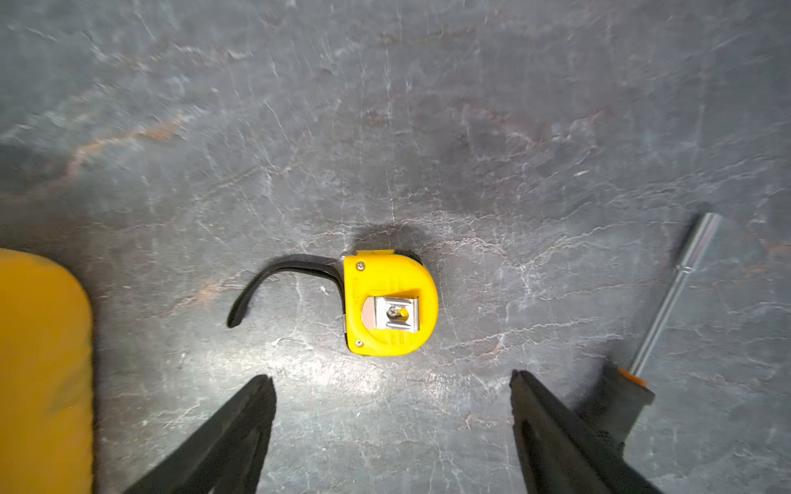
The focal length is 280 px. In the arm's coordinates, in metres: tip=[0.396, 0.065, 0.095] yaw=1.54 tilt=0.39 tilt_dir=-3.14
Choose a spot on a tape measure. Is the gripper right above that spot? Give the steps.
Tape measure: pixel (385, 285)
Where the gripper would land: (393, 326)
Error right in the image ≈ -0.005 m
Error up in the image ≈ 0.022 m
Image right, in the arm's axes = (cos(yaw), sin(yaw)) = (cos(1.54), sin(1.54)) = (0.031, 1.000)
Image up, in the arm's axes = (-sin(yaw), cos(yaw)) = (-1.000, 0.031)
Move = error right * image right + error up * image up = -0.005 * (0.031, 1.000) + 0.022 * (-1.000, 0.031) = (-0.022, -0.004) m
New position = tip + move = (0.396, 0.065) + (-0.022, -0.004) = (0.374, 0.061) m
Length of the move = sqrt((-0.022)^2 + (-0.004)^2) = 0.022 m
Lined up (within 0.02 m)? 0.022 >= 0.02, so no
